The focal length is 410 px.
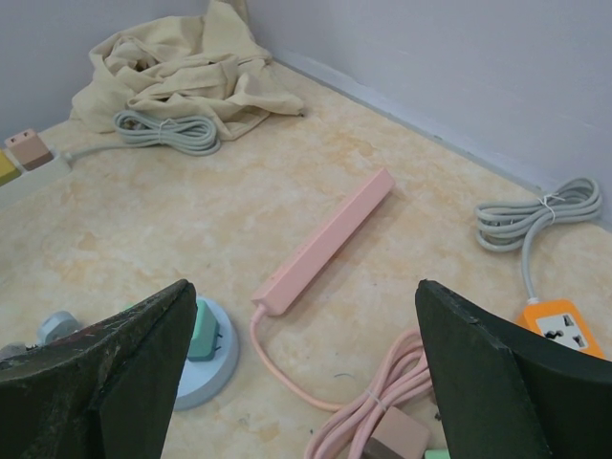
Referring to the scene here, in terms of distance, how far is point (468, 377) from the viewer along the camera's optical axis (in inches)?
3.93

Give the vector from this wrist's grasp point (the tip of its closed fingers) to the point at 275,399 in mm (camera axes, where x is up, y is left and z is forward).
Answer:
(-137, 29, 237)

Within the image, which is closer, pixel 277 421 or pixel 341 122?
pixel 277 421

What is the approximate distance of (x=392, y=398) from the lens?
0.353 m

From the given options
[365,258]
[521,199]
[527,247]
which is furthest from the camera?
[521,199]

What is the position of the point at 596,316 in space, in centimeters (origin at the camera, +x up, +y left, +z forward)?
(-8.7, -29.2, 40.2)

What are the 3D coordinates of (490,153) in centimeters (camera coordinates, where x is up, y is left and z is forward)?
(10.8, -26.2, 57.9)

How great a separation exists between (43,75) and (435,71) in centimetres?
67.5

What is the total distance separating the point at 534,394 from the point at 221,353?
0.357 meters

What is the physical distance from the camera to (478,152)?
588 millimetres

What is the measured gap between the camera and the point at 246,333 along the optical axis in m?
0.436

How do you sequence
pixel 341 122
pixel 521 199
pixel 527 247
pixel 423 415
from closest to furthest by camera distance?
pixel 423 415 → pixel 527 247 → pixel 521 199 → pixel 341 122

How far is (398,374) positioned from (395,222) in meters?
0.197

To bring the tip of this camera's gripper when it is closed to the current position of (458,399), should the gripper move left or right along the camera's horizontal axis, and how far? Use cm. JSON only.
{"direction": "right", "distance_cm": 3.9}

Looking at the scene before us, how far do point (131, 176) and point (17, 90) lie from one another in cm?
30.8

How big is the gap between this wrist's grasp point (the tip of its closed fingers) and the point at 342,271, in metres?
0.328

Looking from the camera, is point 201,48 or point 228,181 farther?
point 201,48

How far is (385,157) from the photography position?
0.596 m

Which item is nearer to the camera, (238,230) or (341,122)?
(238,230)

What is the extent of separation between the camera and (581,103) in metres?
0.453

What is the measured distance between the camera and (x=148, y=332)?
10.8cm

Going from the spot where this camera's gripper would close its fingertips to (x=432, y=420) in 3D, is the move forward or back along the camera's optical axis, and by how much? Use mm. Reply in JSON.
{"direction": "forward", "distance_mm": 204}

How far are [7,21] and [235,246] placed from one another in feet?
1.821

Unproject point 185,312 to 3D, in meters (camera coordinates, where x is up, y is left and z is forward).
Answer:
(-0.028, 0.040, 0.139)

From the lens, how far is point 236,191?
1.907 ft

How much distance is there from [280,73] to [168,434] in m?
0.641

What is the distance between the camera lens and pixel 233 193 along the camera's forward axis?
22.83 inches
